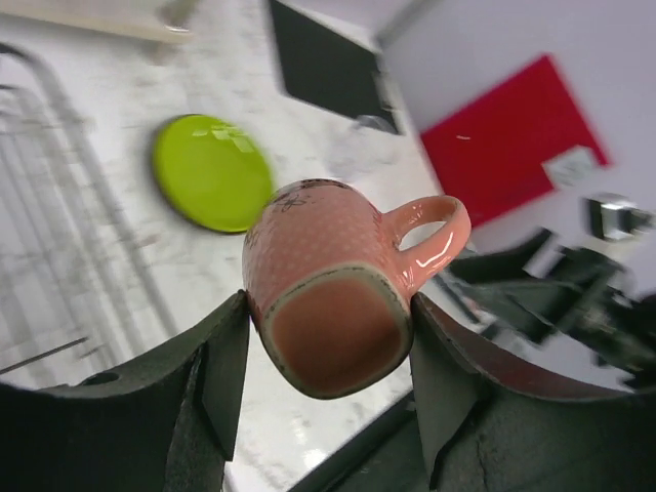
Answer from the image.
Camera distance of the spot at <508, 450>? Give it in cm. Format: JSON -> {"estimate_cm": 6.1}
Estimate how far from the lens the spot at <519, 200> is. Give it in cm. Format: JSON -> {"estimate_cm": 78.9}
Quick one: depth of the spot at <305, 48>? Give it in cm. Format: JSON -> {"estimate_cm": 71.4}
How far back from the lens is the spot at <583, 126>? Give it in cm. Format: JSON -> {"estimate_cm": 71.1}
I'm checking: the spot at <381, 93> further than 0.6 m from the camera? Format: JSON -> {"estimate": true}
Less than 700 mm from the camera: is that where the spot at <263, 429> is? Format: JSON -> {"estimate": true}
